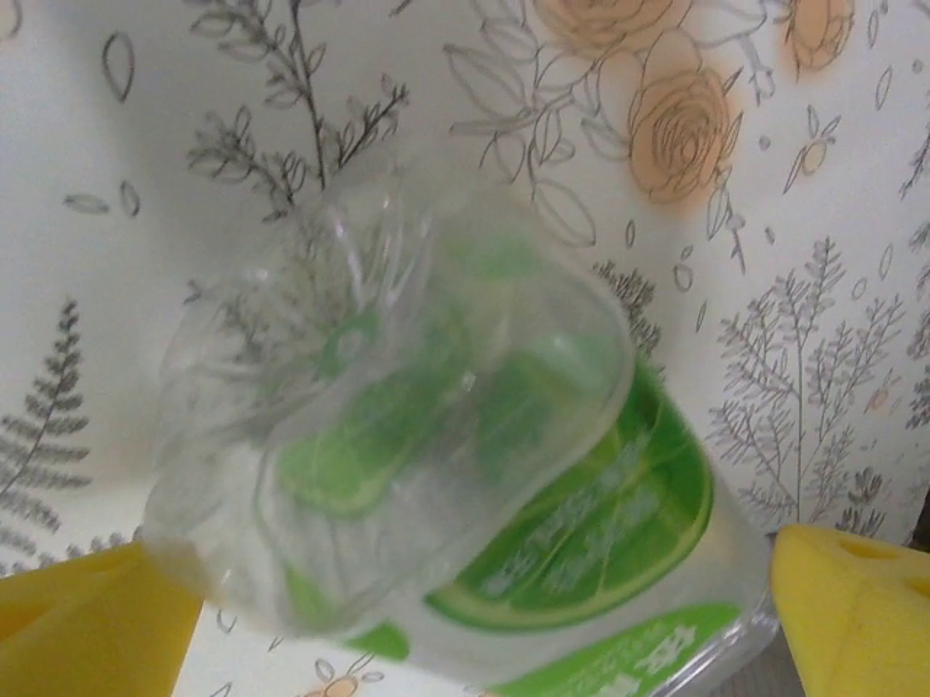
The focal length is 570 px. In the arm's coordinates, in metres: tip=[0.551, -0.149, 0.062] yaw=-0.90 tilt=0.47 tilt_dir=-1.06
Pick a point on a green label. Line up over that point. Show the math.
Green label: pixel (618, 522)
Where the gripper would land: (480, 556)
Error right in the picture ≈ 0.010 m
Error up in the picture ≈ 0.022 m
Picture right, in the arm's axes = (cos(yaw), sin(yaw)) = (cos(-0.90), sin(-0.90)) = (0.622, -0.783)
Picture up, in the arm's axes = (-sin(yaw), cos(yaw)) = (0.783, 0.622)
Move = error right × picture right + error up × picture up = 0.010 × (0.622, -0.783) + 0.022 × (0.783, 0.622) = (0.023, 0.006) m
Target = tip + move = (0.551, -0.149) + (0.023, 0.006) = (0.574, -0.143) m
Length of the move = √(0.023² + 0.006²) = 0.024 m
Lined up already (within 0.02 m)? 0.024 ≥ 0.02, so no
